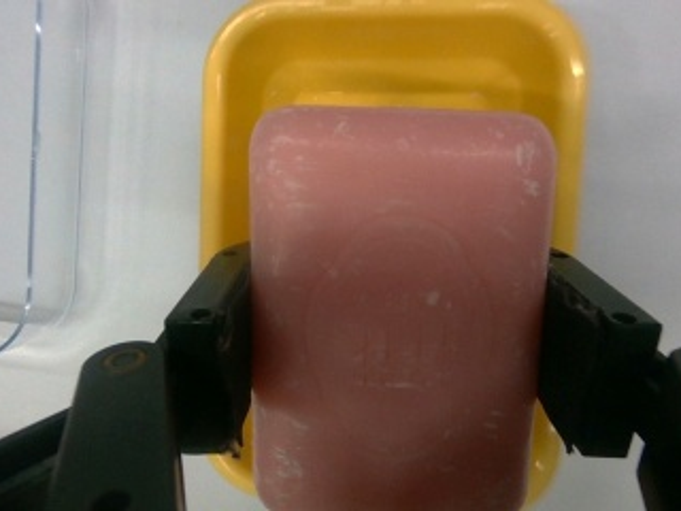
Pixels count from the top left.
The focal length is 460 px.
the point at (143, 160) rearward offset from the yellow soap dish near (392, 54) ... 3.4cm
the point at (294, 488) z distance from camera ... 7.6cm
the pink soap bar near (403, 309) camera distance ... 6.7cm
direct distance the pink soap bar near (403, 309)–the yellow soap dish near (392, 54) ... 8.3cm
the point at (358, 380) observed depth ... 7.0cm
